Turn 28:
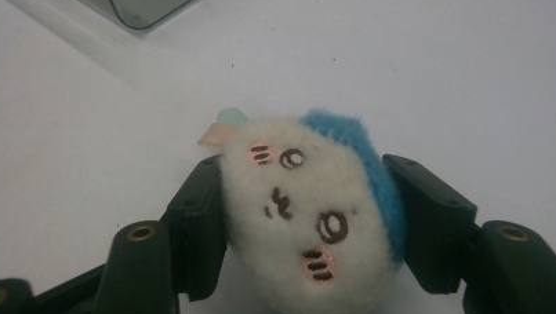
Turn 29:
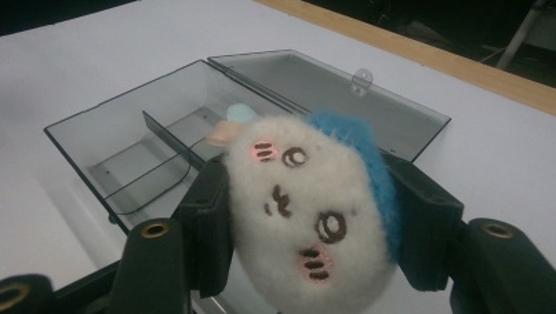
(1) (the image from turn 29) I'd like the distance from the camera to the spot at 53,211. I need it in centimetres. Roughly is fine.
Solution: 20cm
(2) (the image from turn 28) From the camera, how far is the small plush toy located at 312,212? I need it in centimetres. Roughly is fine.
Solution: 6cm
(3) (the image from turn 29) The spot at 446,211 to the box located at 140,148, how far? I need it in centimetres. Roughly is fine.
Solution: 23cm
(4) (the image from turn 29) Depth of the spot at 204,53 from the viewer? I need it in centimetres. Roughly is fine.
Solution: 35cm
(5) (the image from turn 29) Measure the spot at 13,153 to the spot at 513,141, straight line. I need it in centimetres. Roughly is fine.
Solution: 41cm
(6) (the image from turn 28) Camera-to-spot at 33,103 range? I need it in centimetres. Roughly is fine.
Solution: 14cm
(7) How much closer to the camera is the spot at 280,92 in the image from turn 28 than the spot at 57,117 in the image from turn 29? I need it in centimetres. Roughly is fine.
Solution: 11cm
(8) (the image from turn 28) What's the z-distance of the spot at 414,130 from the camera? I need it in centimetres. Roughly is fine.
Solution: 15cm
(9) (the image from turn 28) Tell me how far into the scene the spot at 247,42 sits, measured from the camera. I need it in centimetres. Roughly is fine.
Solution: 17cm
